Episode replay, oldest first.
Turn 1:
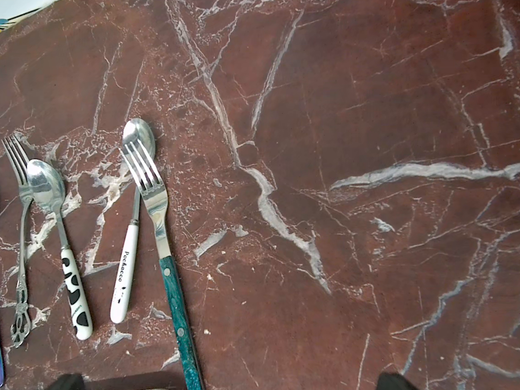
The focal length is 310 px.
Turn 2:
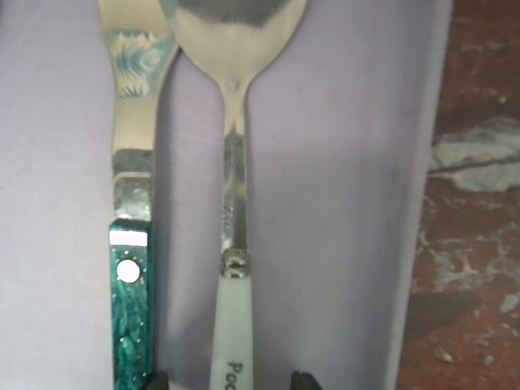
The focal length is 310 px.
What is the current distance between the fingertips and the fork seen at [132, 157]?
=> 2.8 inches
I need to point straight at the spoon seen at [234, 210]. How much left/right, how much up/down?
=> 0.1 inches to the right, 1.9 inches up
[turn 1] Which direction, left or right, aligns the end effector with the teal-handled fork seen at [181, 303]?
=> Left
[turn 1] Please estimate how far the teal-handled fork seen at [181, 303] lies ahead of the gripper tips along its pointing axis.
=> 5.2 inches
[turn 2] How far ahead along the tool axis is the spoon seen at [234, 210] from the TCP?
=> 0.7 inches
